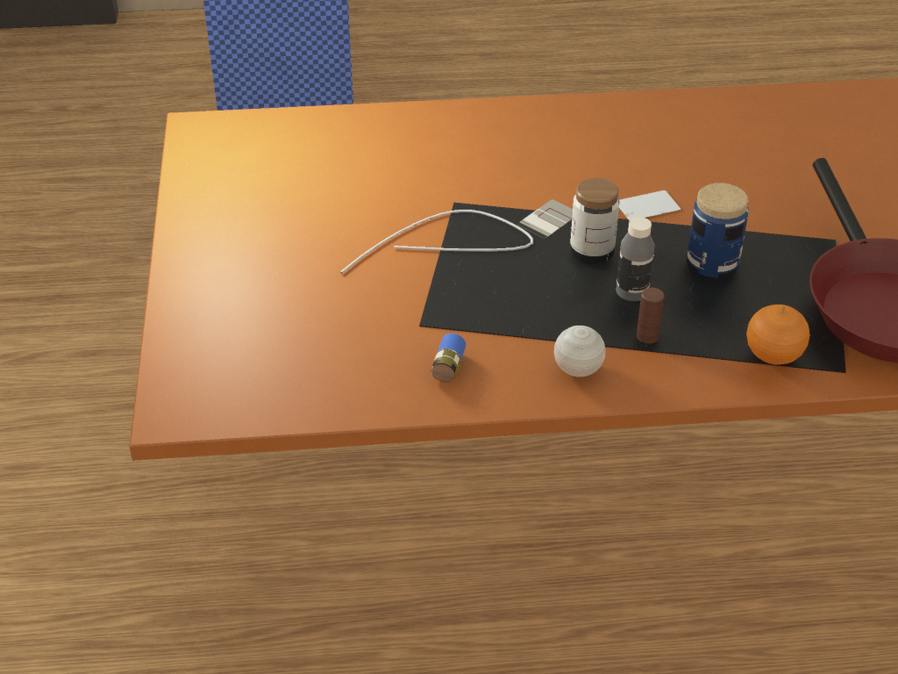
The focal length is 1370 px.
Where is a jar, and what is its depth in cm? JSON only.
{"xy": [595, 220], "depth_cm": 191.6}
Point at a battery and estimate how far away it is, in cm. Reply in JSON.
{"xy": [448, 357], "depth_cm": 177.6}
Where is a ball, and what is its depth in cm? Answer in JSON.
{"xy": [580, 351], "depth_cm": 175.1}
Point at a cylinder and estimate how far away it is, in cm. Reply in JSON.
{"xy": [650, 315], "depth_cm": 180.9}
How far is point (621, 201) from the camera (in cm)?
209.0
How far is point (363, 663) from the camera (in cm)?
249.5
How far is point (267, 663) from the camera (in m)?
2.495
